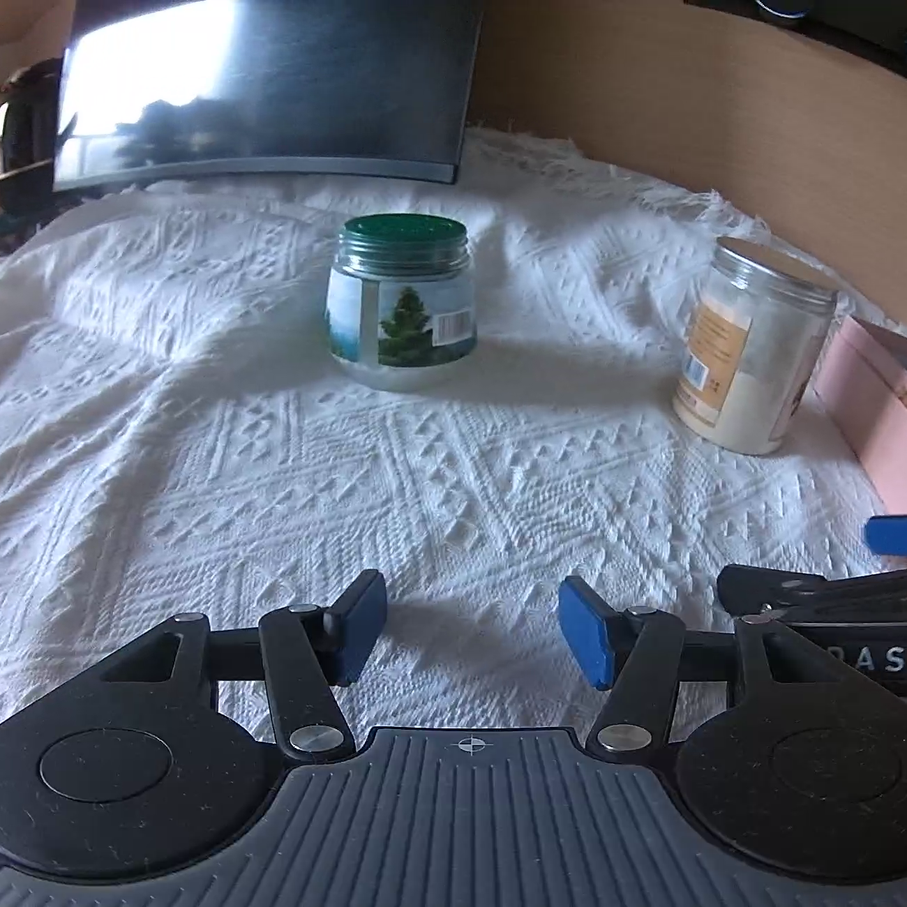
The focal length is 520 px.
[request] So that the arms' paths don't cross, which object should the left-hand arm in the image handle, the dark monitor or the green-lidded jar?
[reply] the dark monitor
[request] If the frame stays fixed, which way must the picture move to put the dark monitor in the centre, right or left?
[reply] right
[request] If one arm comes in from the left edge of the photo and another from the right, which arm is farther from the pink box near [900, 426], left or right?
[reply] left
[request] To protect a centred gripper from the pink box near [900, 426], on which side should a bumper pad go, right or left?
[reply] right
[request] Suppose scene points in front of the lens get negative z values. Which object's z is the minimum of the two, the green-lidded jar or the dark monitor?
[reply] the dark monitor
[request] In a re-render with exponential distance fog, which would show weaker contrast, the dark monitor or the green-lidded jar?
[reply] the dark monitor
